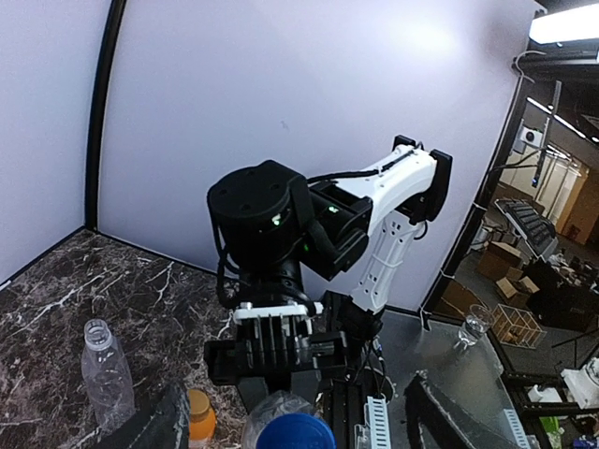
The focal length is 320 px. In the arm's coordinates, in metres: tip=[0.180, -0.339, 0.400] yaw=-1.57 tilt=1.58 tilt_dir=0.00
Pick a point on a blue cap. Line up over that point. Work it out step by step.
Blue cap: pixel (296, 429)
Spot straight below the gripper: (285, 424)
Offset right in the image ≈ 0.004 m
Offset up in the image ≈ -0.002 m
Image right, in the arm's axes = (cos(yaw), sin(yaw)) = (cos(-1.57), sin(-1.57)) = (0.001, -1.000)
Image up, in the arm's axes = (-sin(yaw), cos(yaw)) = (1.000, 0.001)
Move = offset right × image right + offset up × image up = 0.004 × (0.001, -1.000) + (-0.002) × (1.000, 0.001) = (-0.002, -0.004) m
Goal = tip + move = (0.180, -0.339) + (-0.002, -0.004) = (0.178, -0.343) m
Length of the move = √((-0.002)² + (-0.004)²) = 0.004 m
Lined up before moving (within 0.02 m)? 0.004 < 0.02, so yes
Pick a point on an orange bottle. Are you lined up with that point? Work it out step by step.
Orange bottle: pixel (202, 420)
Spot straight below the gripper: (285, 424)
Offset right in the image ≈ -0.044 m
Offset up in the image ≈ 0.149 m
Image right, in the arm's axes = (cos(yaw), sin(yaw)) = (cos(-1.57), sin(-1.57)) = (0.001, -1.000)
Image up, in the arm's axes = (-sin(yaw), cos(yaw)) = (1.000, 0.001)
Move = offset right × image right + offset up × image up = -0.044 × (0.001, -1.000) + 0.149 × (1.000, 0.001) = (0.149, 0.044) m
Goal = tip + move = (0.180, -0.339) + (0.149, 0.044) = (0.329, -0.295) m
Length of the move = √(0.149² + 0.044²) = 0.155 m
Lined up (within 0.02 m)? 0.155 ≥ 0.02, so no
